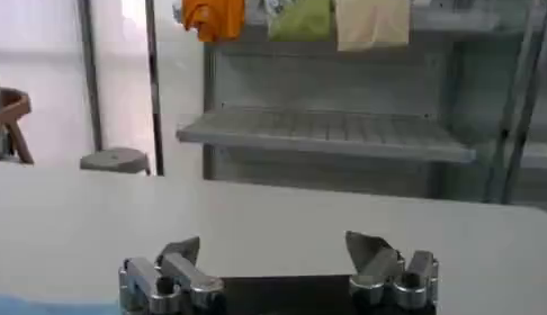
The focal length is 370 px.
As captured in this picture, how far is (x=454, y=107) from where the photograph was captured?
4.481ft

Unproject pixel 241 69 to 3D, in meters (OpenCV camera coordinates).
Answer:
(-0.129, -0.351, 1.491)

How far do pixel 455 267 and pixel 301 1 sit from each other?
2.768 ft

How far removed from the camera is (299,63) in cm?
144.8

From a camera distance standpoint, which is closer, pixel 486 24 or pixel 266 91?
pixel 486 24

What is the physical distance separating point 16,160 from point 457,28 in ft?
5.78

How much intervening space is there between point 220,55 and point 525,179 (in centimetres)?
124.3

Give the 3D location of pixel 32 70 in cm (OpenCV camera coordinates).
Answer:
(-126.7, -45.7, 192.4)

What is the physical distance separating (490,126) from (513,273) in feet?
2.45

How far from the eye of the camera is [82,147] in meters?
2.02

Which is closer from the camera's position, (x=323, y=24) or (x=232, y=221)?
(x=232, y=221)

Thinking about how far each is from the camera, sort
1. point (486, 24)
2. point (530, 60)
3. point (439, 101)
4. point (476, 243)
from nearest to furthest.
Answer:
point (476, 243), point (530, 60), point (486, 24), point (439, 101)

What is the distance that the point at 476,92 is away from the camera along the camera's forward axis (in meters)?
1.16

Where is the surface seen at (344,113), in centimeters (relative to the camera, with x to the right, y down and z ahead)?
(28.0, -17.4, 147.7)

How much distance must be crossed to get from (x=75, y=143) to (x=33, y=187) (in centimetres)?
159.2

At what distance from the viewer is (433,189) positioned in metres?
1.46

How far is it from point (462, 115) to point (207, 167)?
999 mm

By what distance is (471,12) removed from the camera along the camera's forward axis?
1008 mm

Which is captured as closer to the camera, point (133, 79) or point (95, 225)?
point (95, 225)

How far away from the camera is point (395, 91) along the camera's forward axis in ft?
4.67

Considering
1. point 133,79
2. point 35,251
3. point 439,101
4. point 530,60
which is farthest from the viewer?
point 133,79

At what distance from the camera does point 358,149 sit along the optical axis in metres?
1.12

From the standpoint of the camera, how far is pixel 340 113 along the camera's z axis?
4.845 ft
